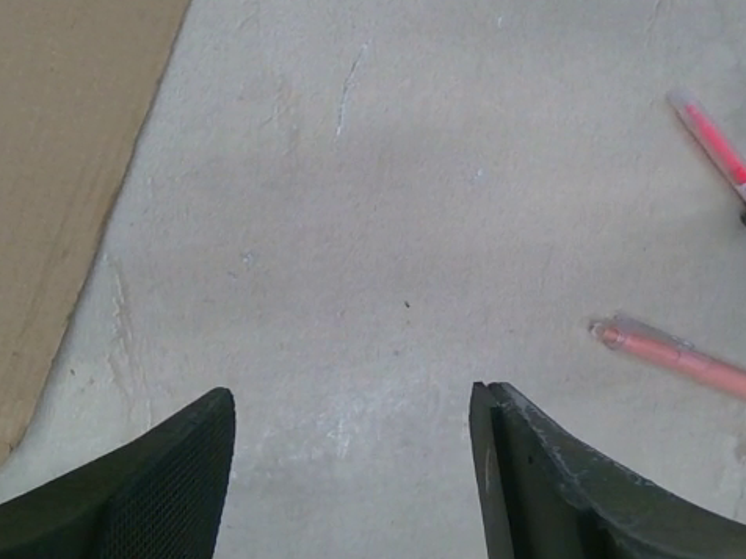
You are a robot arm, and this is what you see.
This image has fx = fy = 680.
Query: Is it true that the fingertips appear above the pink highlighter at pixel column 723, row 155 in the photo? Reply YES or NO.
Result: NO
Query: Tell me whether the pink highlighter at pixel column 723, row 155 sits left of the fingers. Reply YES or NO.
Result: NO
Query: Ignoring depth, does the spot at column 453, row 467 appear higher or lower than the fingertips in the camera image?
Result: lower
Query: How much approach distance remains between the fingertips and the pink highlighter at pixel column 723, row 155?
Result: approximately 159 mm
